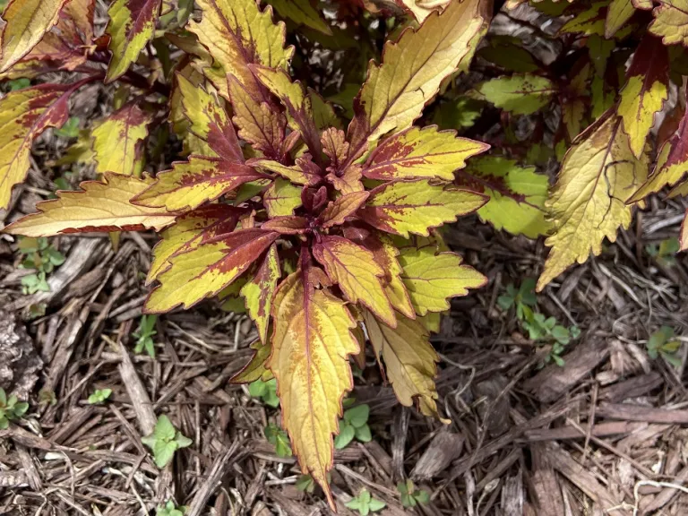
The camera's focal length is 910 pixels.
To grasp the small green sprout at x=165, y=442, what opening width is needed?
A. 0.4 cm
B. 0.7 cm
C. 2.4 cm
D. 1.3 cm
C
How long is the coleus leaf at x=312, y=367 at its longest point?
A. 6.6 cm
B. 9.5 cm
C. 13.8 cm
B
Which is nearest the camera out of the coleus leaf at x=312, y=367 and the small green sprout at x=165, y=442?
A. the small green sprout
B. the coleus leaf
B
